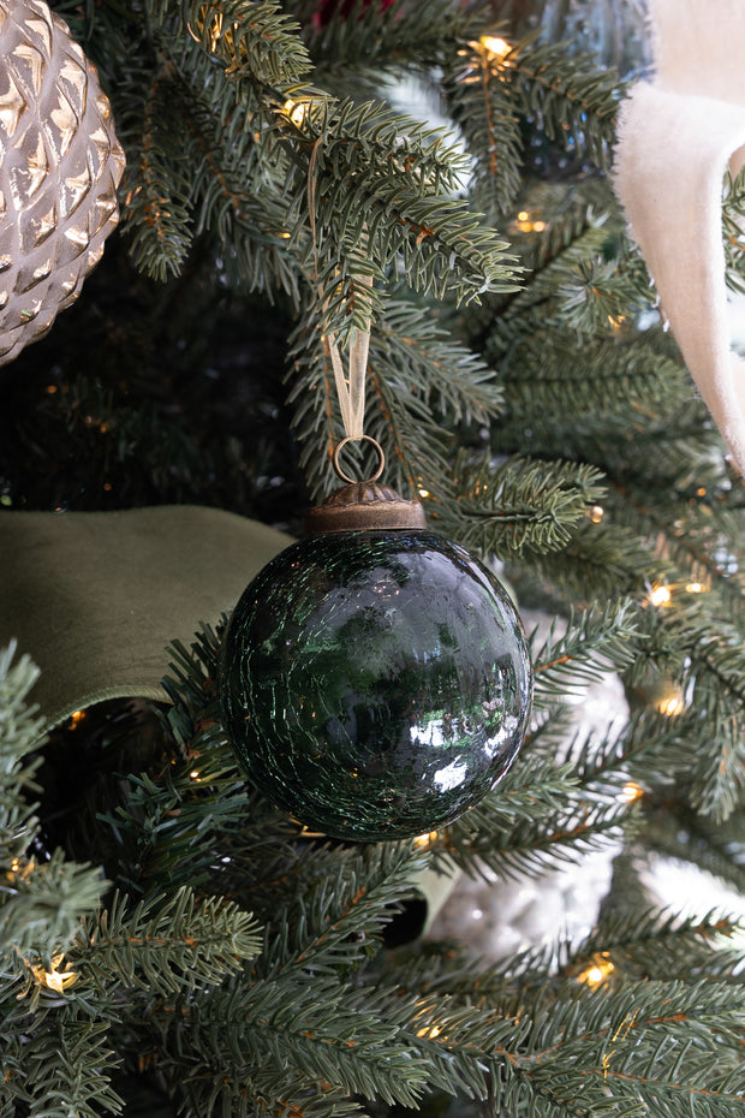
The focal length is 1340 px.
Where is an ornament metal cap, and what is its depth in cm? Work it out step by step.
Position in the image: (364, 504)
Edge pixels: (309, 510), (421, 503)
Span in pixels = sqrt((421 - 309)^2 + (510 - 503)^2) = 112 px
True span: about 3.0 cm
Distance from the camera = focal length * true span / span in pixels = 1340 * 3.0 / 112 = 35.9 cm
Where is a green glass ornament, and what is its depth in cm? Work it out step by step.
Position in the image: (374, 673)
Edge pixels: (359, 486), (386, 837)
Span in pixels = sqrt((386 - 359)^2 + (837 - 486)^2) = 352 px
True span: about 8.8 cm
Distance from the camera = focal length * true span / span in pixels = 1340 * 8.8 / 352 = 33.5 cm
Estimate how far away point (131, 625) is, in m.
0.406
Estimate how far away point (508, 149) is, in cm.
48.4
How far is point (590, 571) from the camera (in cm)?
52.1
